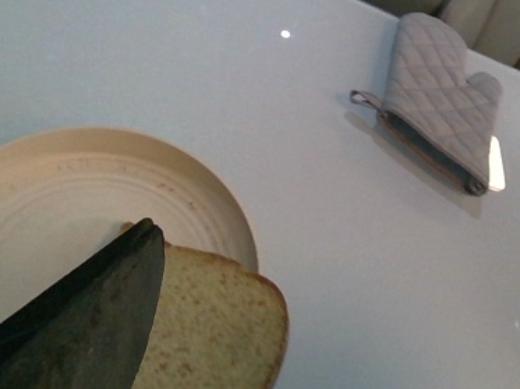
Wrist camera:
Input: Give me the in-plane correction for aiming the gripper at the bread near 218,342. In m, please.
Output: 0.081 metres to the left, 0.216 metres down
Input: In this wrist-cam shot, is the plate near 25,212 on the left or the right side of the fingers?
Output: left
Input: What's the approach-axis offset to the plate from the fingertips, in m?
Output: approx. 0.227 metres
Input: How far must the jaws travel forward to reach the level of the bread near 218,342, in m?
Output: approx. 0.151 metres
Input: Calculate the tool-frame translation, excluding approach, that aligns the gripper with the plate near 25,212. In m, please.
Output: 0.226 metres to the left, 0.177 metres down
